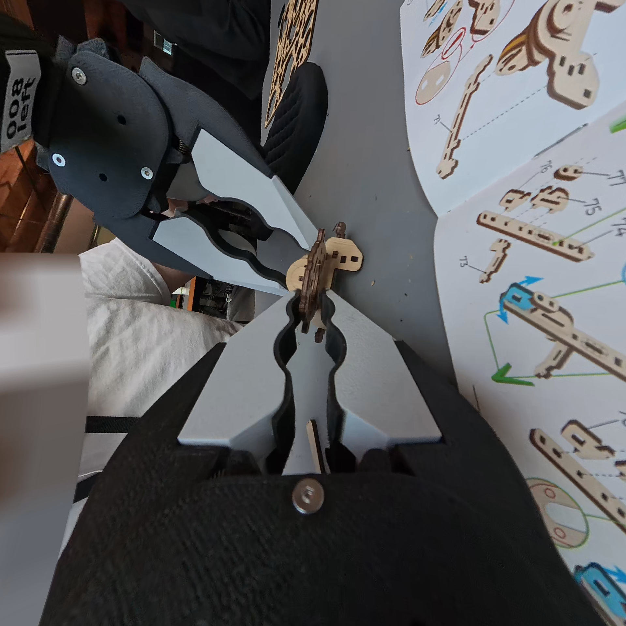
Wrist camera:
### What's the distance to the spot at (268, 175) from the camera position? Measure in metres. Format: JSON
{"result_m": 0.144}

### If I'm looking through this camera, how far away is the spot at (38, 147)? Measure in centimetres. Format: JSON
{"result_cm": 13.2}

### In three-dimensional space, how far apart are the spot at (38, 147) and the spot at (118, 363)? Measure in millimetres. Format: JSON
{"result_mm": 229}

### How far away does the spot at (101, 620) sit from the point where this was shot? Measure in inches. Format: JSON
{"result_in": 1.5}

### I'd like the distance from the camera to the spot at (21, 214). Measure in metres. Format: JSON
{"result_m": 4.298}

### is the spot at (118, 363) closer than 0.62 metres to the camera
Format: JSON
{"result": true}

